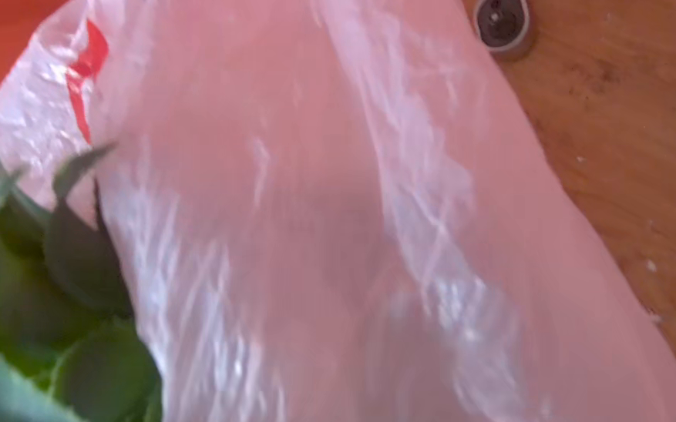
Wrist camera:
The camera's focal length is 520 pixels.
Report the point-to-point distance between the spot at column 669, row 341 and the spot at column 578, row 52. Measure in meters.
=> around 0.119 m
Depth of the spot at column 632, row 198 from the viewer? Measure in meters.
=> around 0.219 m
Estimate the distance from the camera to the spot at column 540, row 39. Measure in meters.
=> around 0.253 m
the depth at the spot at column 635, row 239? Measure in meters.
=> around 0.216 m
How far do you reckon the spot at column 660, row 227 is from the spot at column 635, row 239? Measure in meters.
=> around 0.010 m
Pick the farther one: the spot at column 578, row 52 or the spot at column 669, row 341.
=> the spot at column 578, row 52
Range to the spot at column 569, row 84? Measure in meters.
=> around 0.241 m
